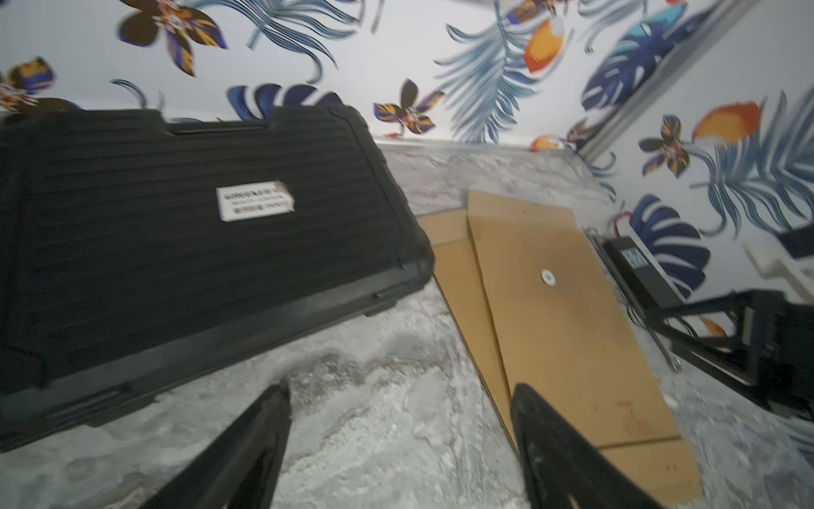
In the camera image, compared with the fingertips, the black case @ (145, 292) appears higher.
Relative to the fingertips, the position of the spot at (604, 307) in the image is higher.
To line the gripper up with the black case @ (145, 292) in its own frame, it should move 7.6 inches left and 1.6 inches down.
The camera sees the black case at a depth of 8.4 inches.
